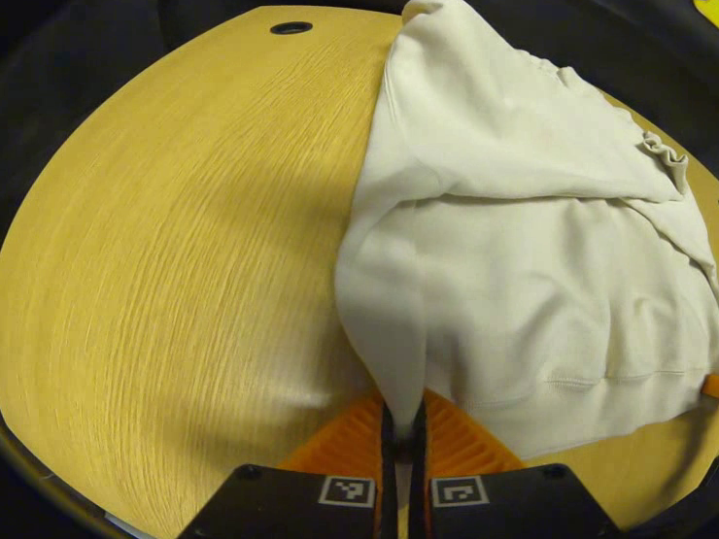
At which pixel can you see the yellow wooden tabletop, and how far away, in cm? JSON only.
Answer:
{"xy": [179, 233], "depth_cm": 17.8}

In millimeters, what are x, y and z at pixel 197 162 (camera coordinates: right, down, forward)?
(-123, -88, 196)

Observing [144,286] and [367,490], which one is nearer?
[367,490]

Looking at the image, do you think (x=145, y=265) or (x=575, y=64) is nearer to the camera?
(x=145, y=265)

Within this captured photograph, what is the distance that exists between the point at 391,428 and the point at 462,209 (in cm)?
15.0

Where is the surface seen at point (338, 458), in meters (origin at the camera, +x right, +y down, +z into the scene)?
(-0.010, 0.074, 0.089)

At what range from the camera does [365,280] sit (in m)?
0.162

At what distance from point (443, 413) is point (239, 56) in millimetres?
423

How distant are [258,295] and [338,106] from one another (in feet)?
0.595

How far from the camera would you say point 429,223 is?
181 mm

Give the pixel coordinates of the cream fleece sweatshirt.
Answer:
(530, 300)

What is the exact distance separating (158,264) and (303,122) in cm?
15.6

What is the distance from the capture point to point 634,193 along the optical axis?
0.669 ft

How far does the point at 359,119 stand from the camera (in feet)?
0.721

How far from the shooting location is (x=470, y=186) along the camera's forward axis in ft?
0.594

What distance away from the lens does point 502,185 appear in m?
0.183

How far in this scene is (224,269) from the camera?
174 mm

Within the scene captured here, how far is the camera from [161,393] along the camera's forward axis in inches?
5.63

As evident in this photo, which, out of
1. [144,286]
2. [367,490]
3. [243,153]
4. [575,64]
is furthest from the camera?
[575,64]
